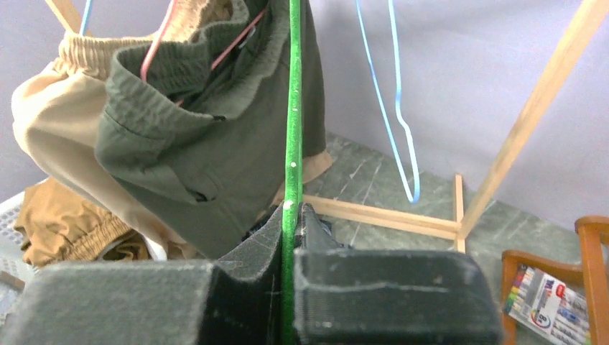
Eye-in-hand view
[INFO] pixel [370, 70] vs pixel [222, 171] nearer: Pixel [222, 171].
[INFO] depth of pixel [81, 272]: 3.3 cm.
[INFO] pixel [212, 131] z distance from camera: 36.5 cm.
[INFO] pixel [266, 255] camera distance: 8.3 cm.
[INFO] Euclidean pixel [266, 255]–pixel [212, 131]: 30.8 cm.
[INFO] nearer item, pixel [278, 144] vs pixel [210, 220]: Pixel [210, 220].
